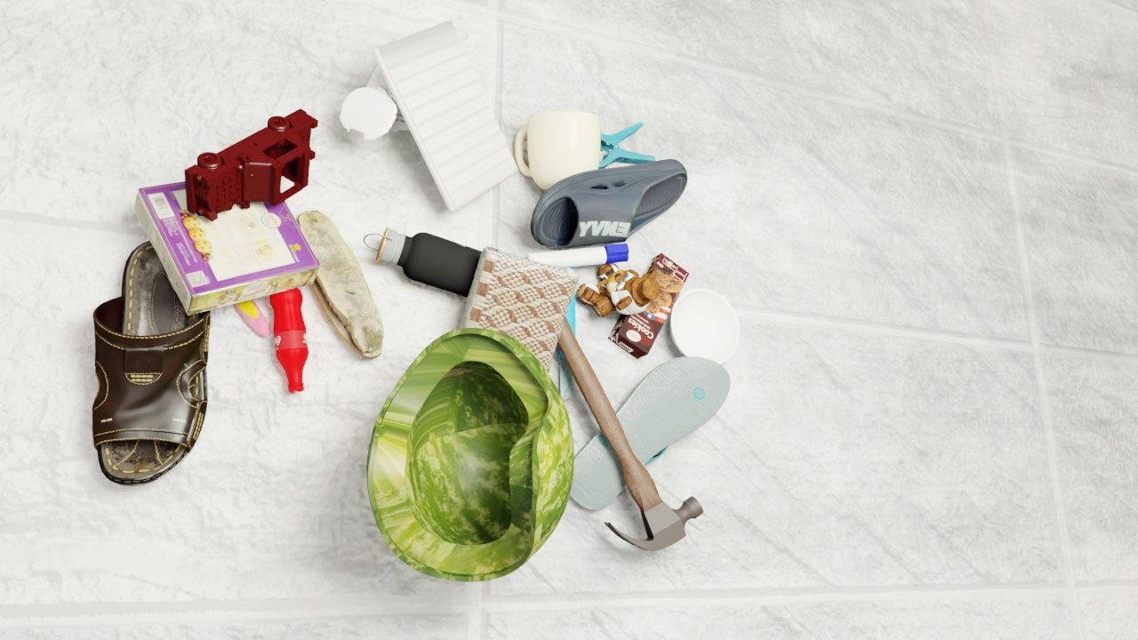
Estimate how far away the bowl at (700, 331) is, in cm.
114.2
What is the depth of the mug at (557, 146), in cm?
109.4
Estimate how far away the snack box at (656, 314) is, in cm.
112.6
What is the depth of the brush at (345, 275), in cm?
96.4
